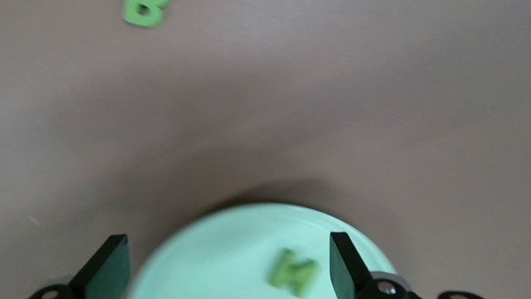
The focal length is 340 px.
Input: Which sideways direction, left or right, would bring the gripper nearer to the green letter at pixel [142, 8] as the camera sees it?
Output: left
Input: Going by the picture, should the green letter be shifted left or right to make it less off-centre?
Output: right
